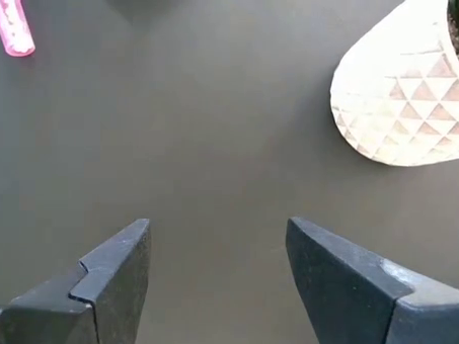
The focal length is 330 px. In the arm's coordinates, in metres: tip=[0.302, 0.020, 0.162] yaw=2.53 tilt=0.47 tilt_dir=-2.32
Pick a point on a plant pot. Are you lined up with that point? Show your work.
Plant pot: pixel (416, 115)
Going straight down, the gripper lands at: (195, 224)
Gap right in the image ≈ 0.147 m
Gap up in the image ≈ 0.076 m
Image right, in the arm's axes = (cos(yaw), sin(yaw)) = (cos(2.53), sin(2.53)) = (-0.819, 0.574)
Image up, in the arm's axes = (-sin(yaw), cos(yaw)) = (-0.574, -0.819)
Move = gap right × image right + gap up × image up = 0.147 × (-0.819, 0.574) + 0.076 × (-0.574, -0.819) = (-0.164, 0.022) m
New position = tip + move = (0.302, 0.020) + (-0.164, 0.022) = (0.138, 0.042) m
Length of the move = √((-0.164)² + 0.022²) = 0.165 m
Lined up (within 0.02 m)? 0.165 ≥ 0.02, so no
